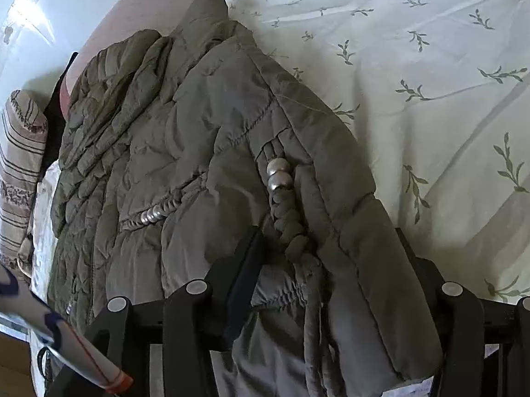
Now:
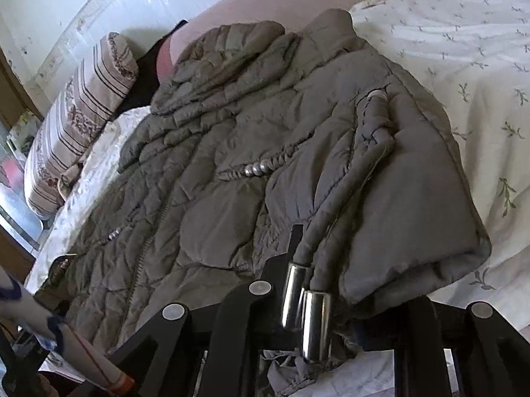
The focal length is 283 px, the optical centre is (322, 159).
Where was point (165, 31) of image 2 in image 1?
[61, 71]
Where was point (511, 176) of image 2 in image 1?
[418, 160]
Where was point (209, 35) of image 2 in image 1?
[90, 66]
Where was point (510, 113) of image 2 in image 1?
[407, 66]
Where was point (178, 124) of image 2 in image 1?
[84, 174]
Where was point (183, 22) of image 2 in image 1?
[75, 54]
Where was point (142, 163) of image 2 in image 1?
[69, 224]
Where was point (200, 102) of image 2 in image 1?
[94, 145]
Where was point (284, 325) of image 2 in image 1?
on the gripper
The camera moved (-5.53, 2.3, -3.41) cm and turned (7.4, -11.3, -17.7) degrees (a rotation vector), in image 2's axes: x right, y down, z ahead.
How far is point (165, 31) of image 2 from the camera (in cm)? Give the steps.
Match in image 1: (61, 71)
Lens distortion: too large to triangulate
Estimated depth ≈ 90.5 cm
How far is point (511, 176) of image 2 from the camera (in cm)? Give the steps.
Match in image 1: (418, 160)
Lens distortion: too large to triangulate
Estimated depth ≈ 15.2 cm
